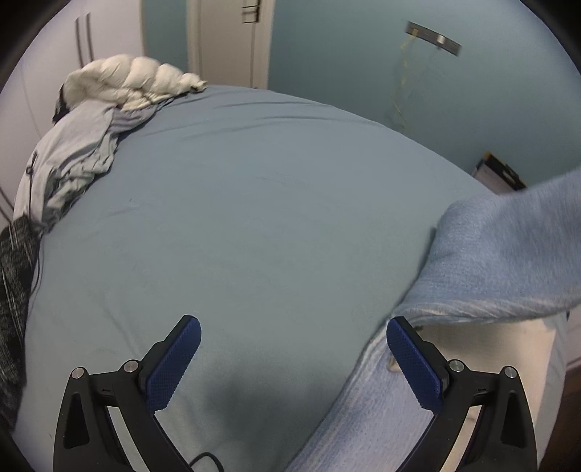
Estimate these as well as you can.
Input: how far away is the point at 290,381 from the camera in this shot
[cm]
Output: 22 centimetres.
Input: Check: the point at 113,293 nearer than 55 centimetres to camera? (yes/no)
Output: Yes.
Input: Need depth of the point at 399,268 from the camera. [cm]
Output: 31 centimetres.
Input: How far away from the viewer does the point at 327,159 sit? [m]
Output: 0.43 metres.
